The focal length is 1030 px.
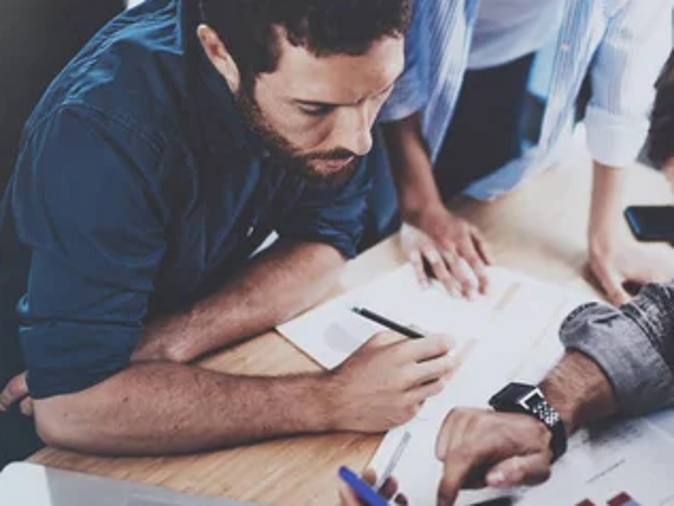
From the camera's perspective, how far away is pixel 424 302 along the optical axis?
1.28m

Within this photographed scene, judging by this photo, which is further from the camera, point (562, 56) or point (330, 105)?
point (562, 56)

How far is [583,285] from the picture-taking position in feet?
4.46

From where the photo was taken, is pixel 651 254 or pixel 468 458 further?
pixel 651 254

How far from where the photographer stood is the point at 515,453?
3.34ft

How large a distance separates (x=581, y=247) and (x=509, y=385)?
0.41 m

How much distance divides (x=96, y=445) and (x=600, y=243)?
733mm

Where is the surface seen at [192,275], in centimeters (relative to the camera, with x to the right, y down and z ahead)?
(-17, 3, 126)

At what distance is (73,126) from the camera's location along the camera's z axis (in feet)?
3.42

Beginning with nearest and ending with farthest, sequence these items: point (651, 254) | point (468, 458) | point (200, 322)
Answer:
point (468, 458), point (200, 322), point (651, 254)

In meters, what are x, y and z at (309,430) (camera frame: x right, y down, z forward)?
(-0.03, 0.18, 1.07)

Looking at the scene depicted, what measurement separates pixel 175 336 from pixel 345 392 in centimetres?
22

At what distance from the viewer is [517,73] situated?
5.90ft

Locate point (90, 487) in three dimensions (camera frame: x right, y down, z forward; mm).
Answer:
(-232, 221, 1005)

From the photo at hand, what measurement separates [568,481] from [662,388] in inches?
7.1

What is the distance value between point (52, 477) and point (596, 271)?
747 millimetres

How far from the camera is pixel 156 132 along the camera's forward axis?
1.07 meters

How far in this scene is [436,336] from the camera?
1.13m

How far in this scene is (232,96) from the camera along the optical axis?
1.12 meters

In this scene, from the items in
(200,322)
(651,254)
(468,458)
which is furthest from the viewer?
(651,254)

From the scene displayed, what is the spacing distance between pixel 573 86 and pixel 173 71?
0.71 meters

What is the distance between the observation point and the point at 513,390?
108cm

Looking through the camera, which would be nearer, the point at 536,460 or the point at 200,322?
the point at 536,460
